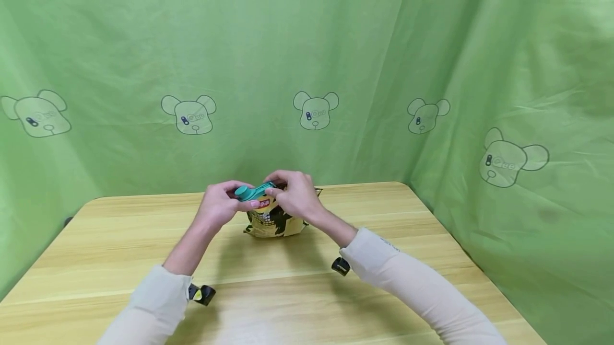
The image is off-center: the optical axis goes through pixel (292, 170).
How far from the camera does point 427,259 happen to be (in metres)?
0.56

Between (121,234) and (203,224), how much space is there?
337mm

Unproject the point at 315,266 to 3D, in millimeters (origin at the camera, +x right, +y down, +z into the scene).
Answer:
(52, 240, 521)

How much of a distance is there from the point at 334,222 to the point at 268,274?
24.7 cm

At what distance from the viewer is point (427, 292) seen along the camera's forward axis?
0.964ft

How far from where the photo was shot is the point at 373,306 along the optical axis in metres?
0.45

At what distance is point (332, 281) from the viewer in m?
0.50

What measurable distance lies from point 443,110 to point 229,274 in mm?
724

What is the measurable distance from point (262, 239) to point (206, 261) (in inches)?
5.40

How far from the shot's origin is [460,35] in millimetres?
539

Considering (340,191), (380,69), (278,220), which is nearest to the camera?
(278,220)

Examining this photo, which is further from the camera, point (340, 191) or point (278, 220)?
point (340, 191)

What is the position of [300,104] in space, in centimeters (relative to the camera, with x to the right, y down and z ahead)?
(2.1, -19.0, 59.6)

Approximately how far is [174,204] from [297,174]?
16.37 inches

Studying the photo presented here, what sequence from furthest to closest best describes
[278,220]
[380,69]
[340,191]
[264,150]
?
[340,191] > [264,150] > [380,69] > [278,220]

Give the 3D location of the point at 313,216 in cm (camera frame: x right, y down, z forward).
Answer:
(3.4, 8.0, 36.9)

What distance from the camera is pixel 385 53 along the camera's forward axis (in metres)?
0.55

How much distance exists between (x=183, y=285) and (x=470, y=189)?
2.079 feet

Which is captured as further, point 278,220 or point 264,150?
point 264,150

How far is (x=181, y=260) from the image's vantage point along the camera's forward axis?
0.34m

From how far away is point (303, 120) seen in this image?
0.62 meters

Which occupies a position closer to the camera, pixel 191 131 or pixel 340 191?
pixel 191 131

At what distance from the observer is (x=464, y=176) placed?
0.58 m
